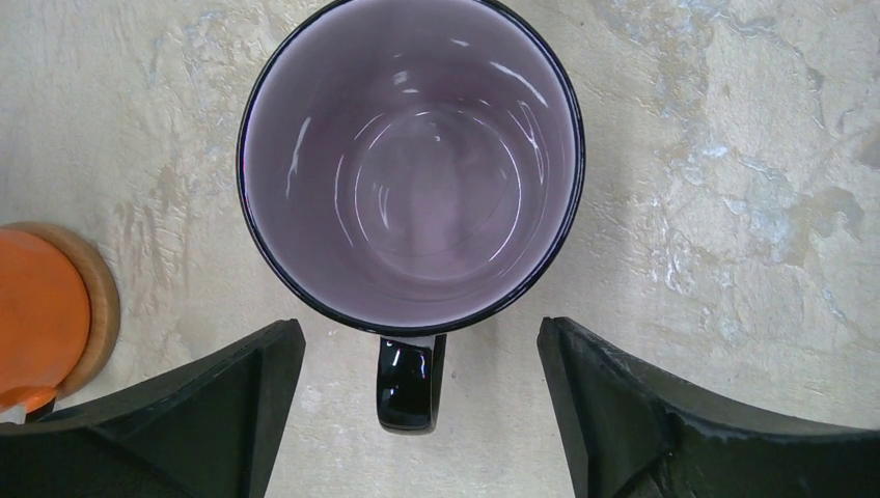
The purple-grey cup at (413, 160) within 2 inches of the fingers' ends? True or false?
false

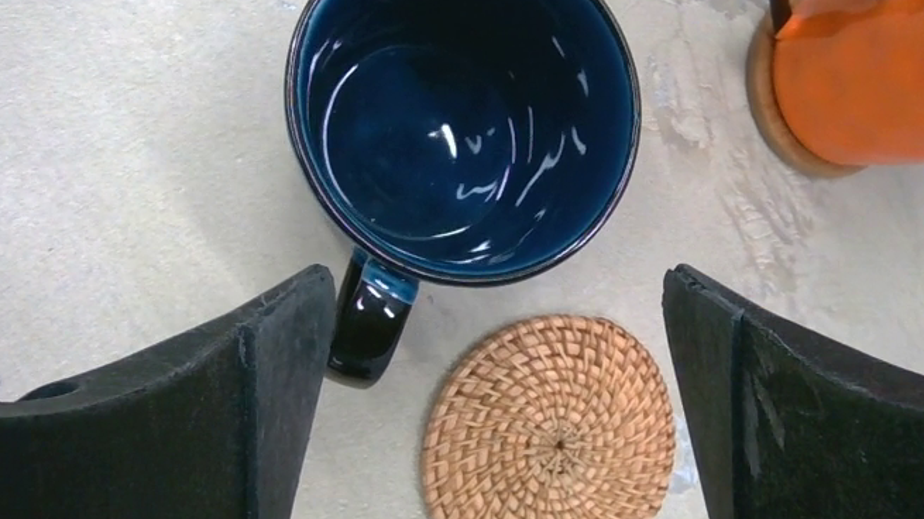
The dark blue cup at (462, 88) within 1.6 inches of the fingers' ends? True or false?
false

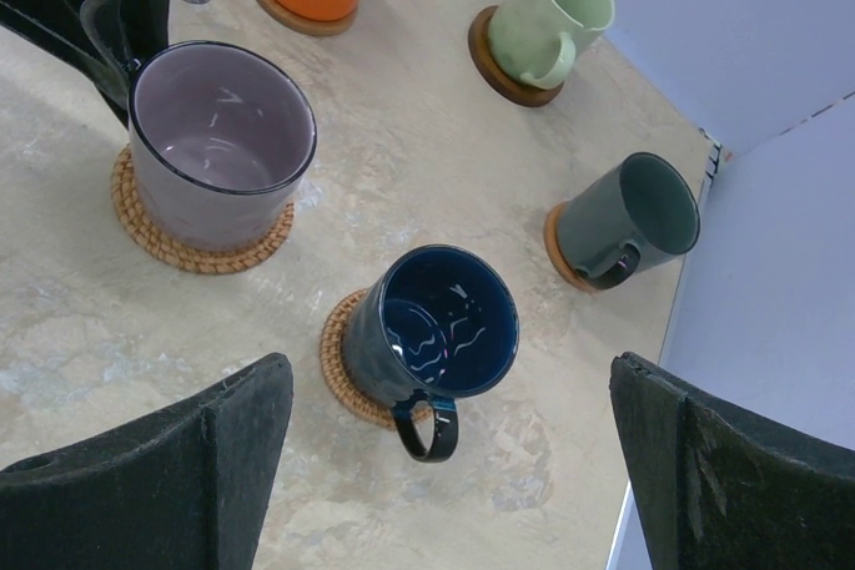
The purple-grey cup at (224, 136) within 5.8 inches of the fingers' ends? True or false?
false

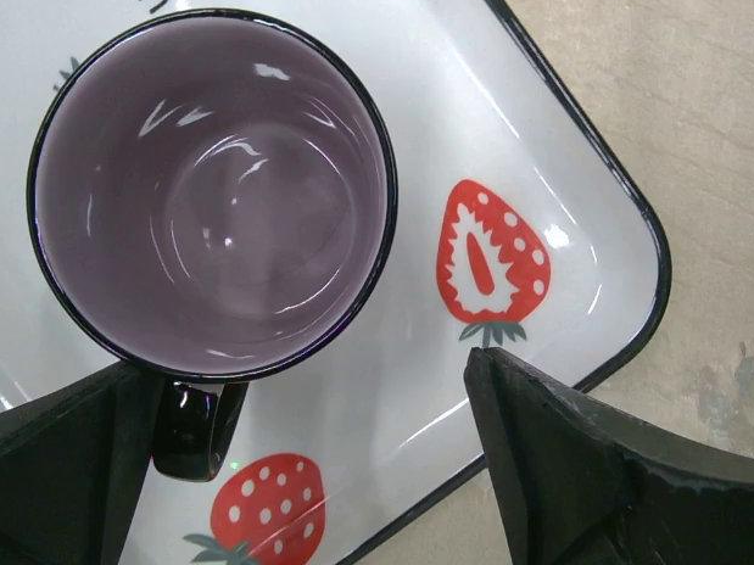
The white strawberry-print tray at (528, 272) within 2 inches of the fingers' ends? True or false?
false

